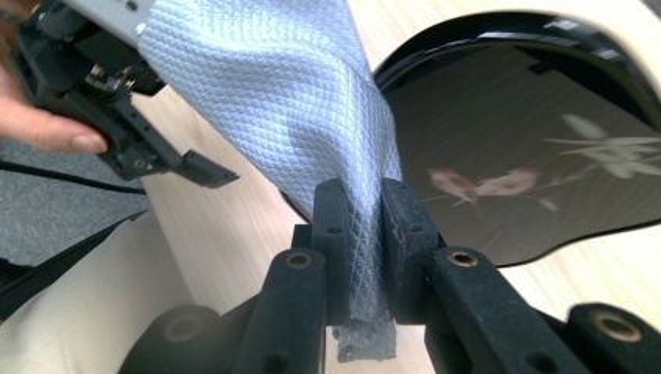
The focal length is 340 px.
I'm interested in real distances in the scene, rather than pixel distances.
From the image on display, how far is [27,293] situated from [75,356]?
163mm

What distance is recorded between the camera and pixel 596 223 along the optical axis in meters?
0.184

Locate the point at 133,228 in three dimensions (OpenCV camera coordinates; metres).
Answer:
(-0.247, 0.052, 0.423)

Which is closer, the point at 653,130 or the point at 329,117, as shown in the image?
the point at 329,117

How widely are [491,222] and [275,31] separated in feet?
0.560

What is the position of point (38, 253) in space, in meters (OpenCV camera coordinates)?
(-0.837, 0.191, 0.964)

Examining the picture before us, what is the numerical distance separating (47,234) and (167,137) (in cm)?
91.9

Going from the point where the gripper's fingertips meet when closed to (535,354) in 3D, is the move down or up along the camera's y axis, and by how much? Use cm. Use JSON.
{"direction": "down", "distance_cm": 1.7}

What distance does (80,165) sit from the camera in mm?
1028

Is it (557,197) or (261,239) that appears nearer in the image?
(557,197)

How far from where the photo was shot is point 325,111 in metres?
0.093

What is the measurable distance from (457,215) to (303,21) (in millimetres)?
151

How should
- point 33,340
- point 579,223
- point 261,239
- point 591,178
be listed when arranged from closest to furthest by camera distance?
point 591,178
point 579,223
point 261,239
point 33,340

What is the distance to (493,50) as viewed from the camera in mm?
113

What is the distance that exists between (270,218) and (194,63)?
0.246 metres

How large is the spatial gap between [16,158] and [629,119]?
1408 millimetres

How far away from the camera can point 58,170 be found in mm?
1023

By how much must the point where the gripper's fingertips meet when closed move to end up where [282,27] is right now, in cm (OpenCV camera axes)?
(-2.2, -5.2, -1.7)

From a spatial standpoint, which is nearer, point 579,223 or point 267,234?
point 579,223

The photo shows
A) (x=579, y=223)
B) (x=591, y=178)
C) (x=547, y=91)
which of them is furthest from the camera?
(x=579, y=223)

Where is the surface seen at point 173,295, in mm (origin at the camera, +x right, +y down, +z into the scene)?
(-176, 123, 380)

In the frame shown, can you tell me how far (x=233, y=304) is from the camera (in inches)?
12.29

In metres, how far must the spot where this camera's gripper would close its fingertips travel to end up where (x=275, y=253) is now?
0.227

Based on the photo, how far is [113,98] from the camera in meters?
0.192

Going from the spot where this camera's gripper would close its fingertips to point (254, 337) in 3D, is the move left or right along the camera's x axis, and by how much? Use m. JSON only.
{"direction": "left", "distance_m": 0.020}

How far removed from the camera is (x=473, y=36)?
0.366ft

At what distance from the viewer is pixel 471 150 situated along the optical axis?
15.4 cm
